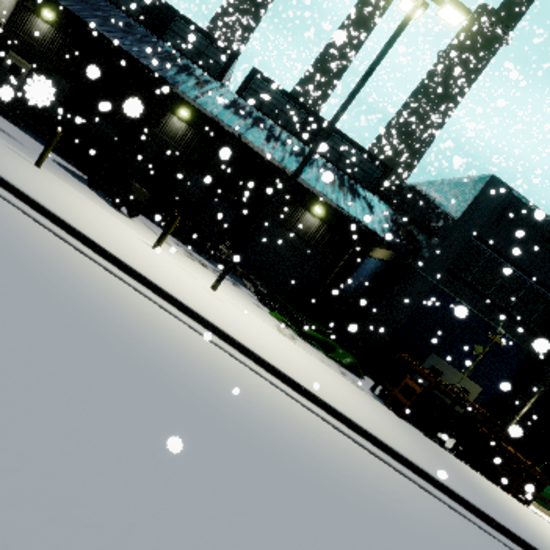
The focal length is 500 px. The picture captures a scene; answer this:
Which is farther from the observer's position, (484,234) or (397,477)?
(484,234)

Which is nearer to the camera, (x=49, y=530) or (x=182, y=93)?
(x=49, y=530)

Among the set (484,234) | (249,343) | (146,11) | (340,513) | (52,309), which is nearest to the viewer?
(52,309)

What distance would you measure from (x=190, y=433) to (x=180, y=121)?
25711mm

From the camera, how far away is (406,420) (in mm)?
16676

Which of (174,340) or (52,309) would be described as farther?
(174,340)

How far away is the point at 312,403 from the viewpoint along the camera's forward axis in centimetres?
1047

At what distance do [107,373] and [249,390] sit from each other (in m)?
3.65

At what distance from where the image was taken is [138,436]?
4369 mm

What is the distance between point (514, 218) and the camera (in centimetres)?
2407

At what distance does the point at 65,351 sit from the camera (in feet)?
15.8

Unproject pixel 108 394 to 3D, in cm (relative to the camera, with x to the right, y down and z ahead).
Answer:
(-164, 117, 468)

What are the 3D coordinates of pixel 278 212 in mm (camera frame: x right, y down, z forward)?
(-37, -3635, 29791)

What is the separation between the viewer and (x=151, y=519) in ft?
11.2

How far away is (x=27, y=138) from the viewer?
20.0 m

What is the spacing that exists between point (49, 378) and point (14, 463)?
51.2 inches

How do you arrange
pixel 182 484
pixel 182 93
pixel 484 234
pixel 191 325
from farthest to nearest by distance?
1. pixel 484 234
2. pixel 182 93
3. pixel 191 325
4. pixel 182 484

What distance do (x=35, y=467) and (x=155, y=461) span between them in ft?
4.38

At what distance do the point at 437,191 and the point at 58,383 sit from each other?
2634 cm

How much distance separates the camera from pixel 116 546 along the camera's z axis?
294cm

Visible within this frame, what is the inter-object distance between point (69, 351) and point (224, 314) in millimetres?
7097

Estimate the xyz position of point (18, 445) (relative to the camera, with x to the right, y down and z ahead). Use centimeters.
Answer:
(-172, 114, 308)

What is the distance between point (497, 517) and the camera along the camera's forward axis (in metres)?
11.6
